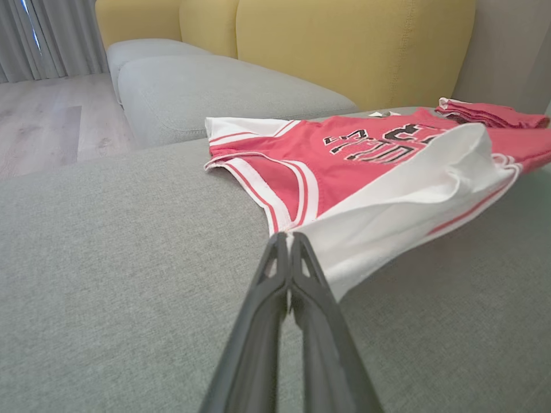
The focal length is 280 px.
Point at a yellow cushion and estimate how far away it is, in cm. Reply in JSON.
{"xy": [377, 49], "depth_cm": 74.7}
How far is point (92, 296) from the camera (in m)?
0.180
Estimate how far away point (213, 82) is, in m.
0.783
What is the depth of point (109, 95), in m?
2.133
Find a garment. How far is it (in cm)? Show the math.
Location: (497, 116)
Opposite edges: (436, 108), (549, 124)
Size in the image = sqrt((549 - 436)**2 + (124 - 108)**2) = 114 px
True size ~ 18.4 cm
Depth = focal length * true size / size in the image = 280 * 18.4 / 114 = 45.2 cm
